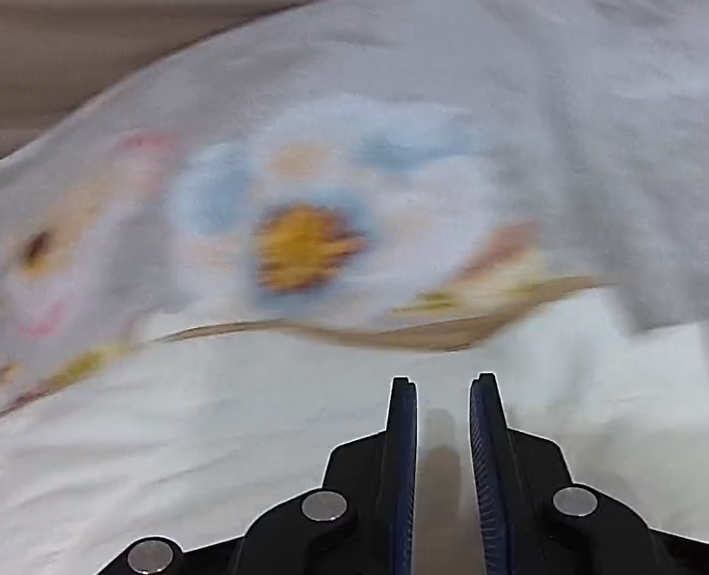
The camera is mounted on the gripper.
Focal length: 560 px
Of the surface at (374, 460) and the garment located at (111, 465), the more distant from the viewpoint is the garment located at (111, 465).
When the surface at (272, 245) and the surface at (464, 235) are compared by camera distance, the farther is the surface at (272, 245).
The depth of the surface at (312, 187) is 277 mm.
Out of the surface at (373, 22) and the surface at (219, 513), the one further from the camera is the surface at (373, 22).
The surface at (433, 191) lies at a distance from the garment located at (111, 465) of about 178 mm.
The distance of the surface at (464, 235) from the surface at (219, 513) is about 152 mm.
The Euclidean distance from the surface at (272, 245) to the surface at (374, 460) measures 192 mm.
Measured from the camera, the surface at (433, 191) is 252 mm away.
